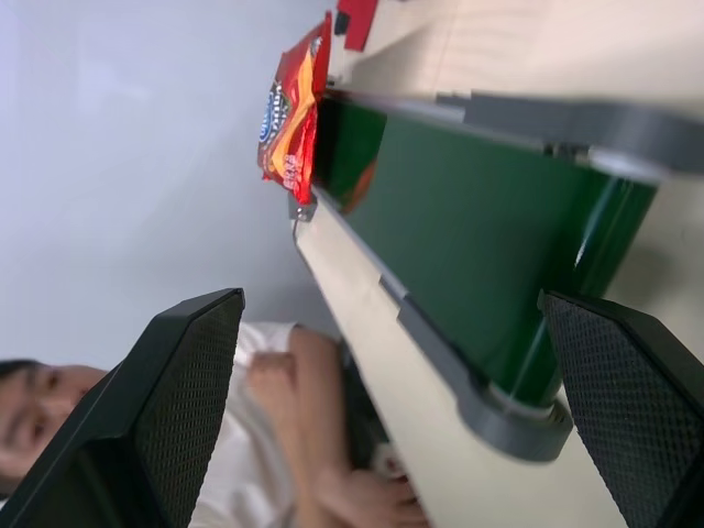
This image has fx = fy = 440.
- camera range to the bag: 14.5 inches
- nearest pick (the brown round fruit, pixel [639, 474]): can't see any brown round fruit
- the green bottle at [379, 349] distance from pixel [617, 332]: green bottle not visible
